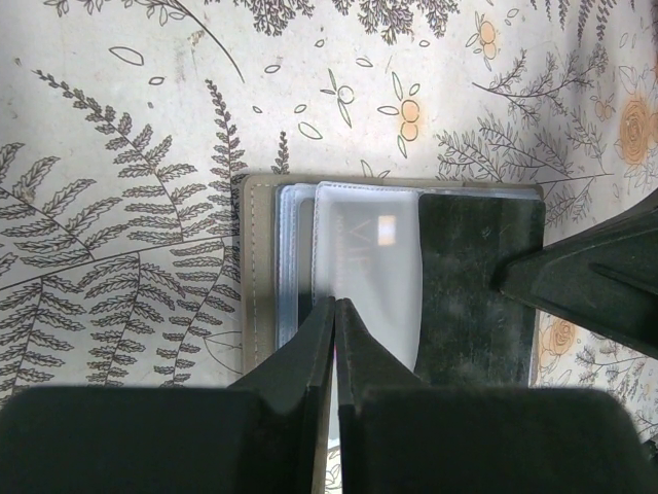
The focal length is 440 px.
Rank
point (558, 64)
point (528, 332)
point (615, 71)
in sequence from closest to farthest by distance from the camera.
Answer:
point (528, 332) < point (558, 64) < point (615, 71)

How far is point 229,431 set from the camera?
0.032 m

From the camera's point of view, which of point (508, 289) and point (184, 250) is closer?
point (184, 250)

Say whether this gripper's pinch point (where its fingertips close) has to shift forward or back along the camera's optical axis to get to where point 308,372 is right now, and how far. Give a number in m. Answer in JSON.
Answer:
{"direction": "back", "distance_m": 0.064}

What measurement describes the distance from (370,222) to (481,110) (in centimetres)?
8.7

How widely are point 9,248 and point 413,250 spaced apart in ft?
0.414

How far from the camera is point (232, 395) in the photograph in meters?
0.034

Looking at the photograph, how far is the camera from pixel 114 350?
12.7cm

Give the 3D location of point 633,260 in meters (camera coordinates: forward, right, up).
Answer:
(0.168, 0.120, -0.005)

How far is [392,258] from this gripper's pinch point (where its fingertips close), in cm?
3.1

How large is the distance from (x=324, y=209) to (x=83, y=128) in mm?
73

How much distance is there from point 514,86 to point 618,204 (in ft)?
0.416

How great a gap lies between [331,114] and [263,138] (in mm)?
28

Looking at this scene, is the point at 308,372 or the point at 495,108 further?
the point at 495,108

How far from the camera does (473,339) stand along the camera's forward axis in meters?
0.183

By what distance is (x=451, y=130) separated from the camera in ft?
0.627

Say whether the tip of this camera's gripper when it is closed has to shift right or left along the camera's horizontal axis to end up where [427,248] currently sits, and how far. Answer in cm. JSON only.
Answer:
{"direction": "right", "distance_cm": 3.6}

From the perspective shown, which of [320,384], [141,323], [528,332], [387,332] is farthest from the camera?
[528,332]

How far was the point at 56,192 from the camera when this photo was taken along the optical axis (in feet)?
0.383

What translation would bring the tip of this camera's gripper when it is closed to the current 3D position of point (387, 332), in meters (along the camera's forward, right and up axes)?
(0.018, 0.020, -0.012)

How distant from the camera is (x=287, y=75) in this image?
0.148 meters

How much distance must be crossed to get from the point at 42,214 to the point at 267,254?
64mm

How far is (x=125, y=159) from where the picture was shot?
12.5cm

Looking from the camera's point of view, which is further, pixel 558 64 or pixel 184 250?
pixel 558 64

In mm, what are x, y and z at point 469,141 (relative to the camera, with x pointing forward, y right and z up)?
(198, 63, 48)

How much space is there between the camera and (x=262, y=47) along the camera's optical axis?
0.143 metres

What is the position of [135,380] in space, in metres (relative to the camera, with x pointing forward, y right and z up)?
(0.131, -0.057, -0.039)
